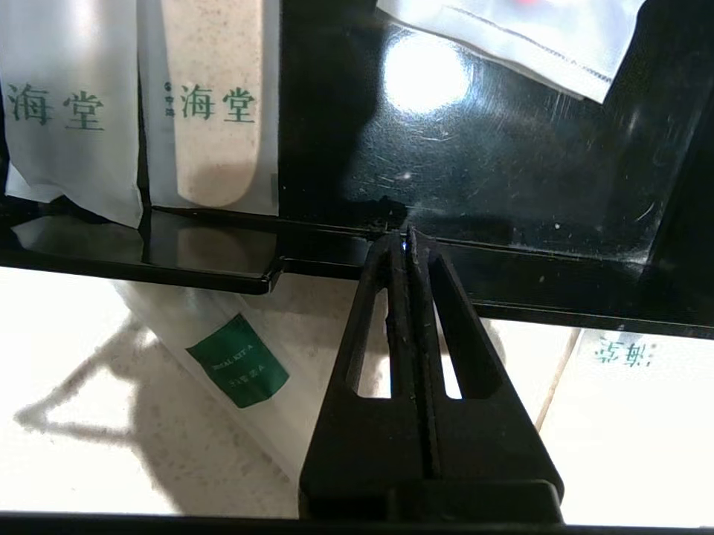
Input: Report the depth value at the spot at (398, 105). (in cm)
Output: That's 14.8 centimetres.
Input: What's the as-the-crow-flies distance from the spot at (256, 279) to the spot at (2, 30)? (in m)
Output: About 0.092 metres, straight-line.
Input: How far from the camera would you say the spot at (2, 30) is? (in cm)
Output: Estimated at 12.5 centimetres.
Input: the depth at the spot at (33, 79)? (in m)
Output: I'd estimate 0.130 metres.
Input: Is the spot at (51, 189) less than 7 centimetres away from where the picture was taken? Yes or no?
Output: No.
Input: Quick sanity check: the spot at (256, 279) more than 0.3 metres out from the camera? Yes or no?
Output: No.
